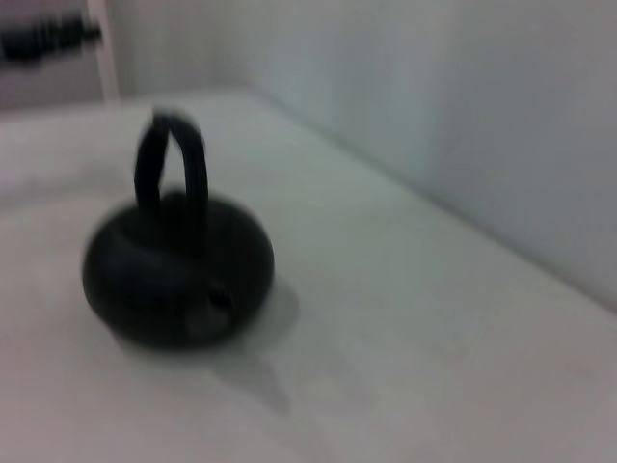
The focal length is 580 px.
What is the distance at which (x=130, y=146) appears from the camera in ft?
2.233

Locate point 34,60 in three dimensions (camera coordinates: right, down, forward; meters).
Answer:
(-0.226, -0.139, 0.474)

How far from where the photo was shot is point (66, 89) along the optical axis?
126.1cm

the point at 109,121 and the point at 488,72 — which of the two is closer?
the point at 488,72

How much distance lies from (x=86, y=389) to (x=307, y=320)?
0.150 meters

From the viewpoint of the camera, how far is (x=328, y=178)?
0.615m

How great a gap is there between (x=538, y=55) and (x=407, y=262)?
0.615 feet

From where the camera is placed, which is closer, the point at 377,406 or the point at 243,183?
the point at 377,406

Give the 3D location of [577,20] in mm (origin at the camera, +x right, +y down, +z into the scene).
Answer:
(183, -148, 410)

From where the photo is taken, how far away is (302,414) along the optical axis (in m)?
0.349

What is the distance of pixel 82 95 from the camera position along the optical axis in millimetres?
1279

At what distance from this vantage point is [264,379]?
37.2 cm

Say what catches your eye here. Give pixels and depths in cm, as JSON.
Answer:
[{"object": "teapot", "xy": [178, 270], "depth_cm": 34.7}]

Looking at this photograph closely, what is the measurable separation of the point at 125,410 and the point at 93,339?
2.85 inches

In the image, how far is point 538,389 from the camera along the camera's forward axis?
37.0 centimetres

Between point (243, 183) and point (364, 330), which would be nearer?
point (364, 330)

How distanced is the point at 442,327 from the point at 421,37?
0.274 metres

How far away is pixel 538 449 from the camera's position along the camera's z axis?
33.2cm
